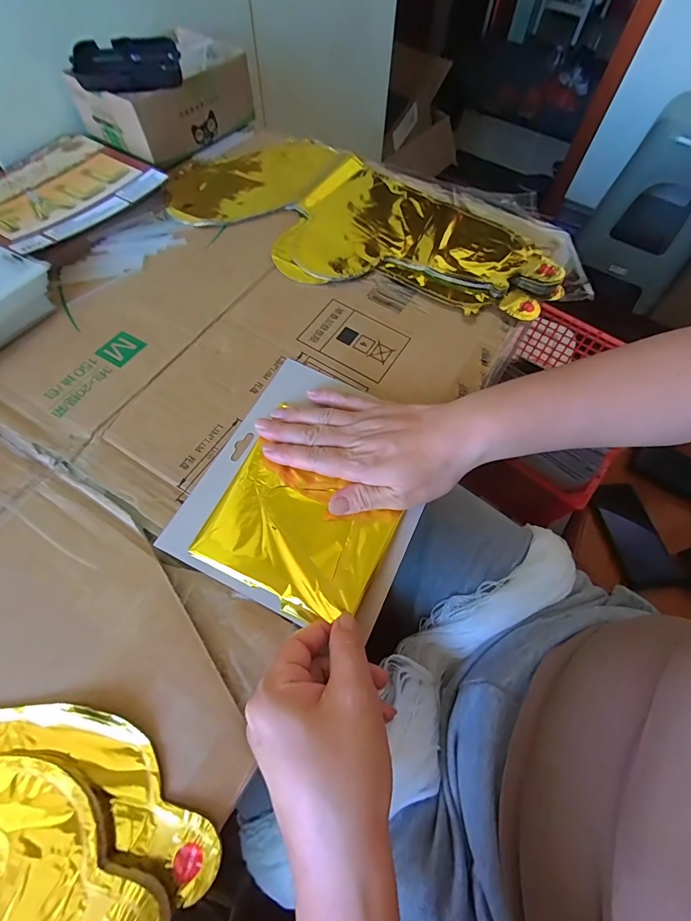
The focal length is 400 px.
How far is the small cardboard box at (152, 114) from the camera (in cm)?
49.7
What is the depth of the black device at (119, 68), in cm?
43.8
